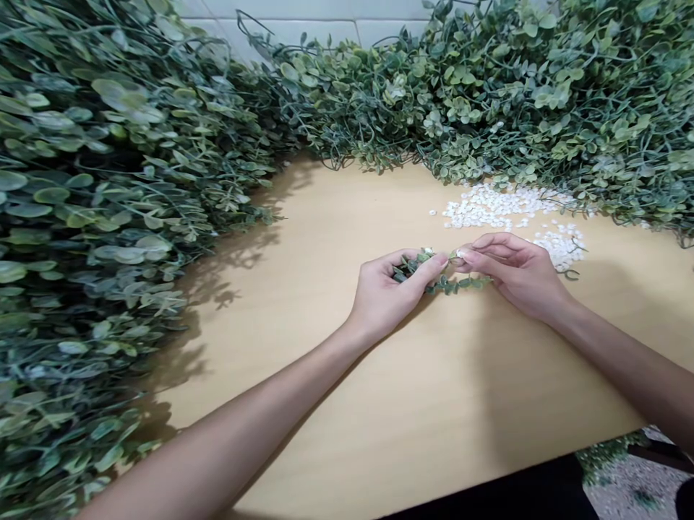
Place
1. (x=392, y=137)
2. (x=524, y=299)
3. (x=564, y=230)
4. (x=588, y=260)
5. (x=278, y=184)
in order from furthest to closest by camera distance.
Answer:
(x=278, y=184) → (x=392, y=137) → (x=564, y=230) → (x=588, y=260) → (x=524, y=299)

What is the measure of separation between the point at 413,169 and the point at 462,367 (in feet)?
1.191

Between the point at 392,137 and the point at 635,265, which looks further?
the point at 392,137

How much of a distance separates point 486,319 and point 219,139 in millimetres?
410

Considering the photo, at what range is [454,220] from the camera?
28.7cm

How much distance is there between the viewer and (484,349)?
209mm

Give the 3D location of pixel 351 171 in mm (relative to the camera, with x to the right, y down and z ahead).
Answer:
(9, -180, 385)

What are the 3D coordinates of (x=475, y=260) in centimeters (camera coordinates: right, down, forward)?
(12.1, 0.1, 20.5)

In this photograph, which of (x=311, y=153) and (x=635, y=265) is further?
(x=311, y=153)

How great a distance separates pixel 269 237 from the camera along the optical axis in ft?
1.192

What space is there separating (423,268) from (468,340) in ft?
0.381

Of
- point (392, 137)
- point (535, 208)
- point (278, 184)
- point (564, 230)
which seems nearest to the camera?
point (564, 230)

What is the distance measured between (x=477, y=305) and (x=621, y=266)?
20.7 centimetres

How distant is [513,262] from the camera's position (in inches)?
8.34

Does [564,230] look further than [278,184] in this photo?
No

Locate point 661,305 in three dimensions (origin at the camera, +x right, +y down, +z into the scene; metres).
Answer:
(0.358, 0.075, 0.157)

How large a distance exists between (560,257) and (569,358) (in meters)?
0.155

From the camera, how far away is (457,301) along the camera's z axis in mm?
241

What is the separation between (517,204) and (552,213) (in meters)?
0.054

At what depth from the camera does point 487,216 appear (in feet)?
0.904

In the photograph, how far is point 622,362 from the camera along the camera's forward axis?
131 mm

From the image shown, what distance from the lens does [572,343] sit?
171 millimetres

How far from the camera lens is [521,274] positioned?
17.0 centimetres
